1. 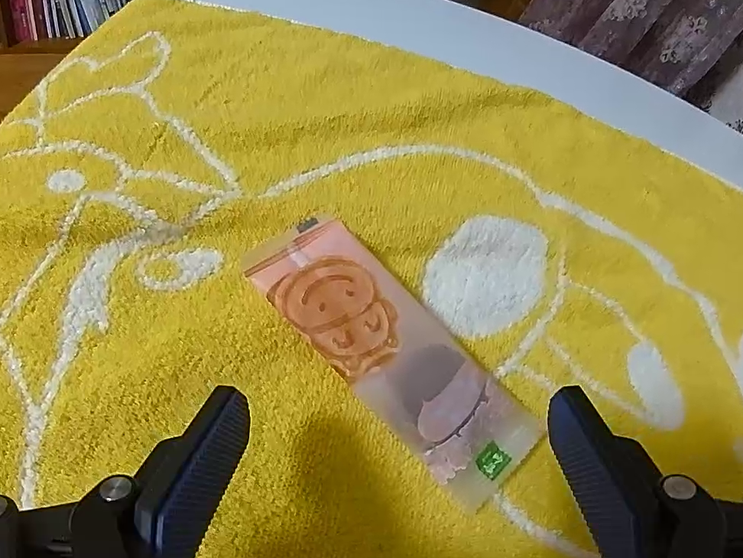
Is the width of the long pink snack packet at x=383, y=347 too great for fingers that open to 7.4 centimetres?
no
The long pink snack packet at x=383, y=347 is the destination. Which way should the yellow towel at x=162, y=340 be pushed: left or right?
right
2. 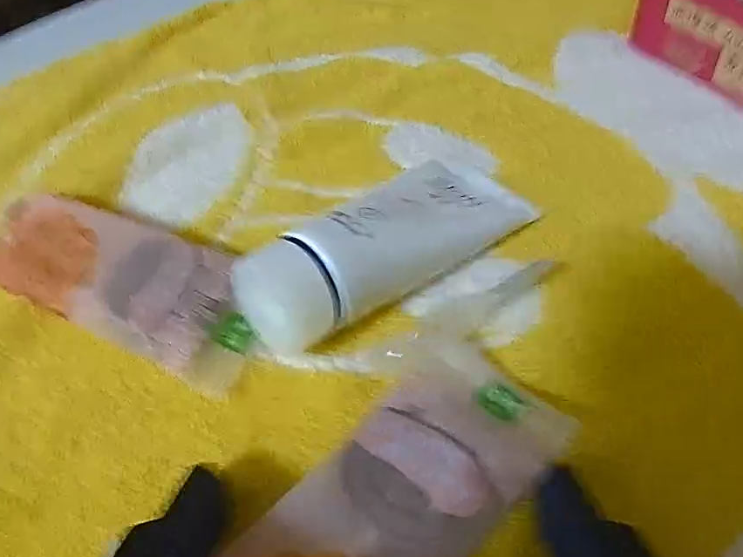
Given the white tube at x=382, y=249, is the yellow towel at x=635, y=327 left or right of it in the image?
right
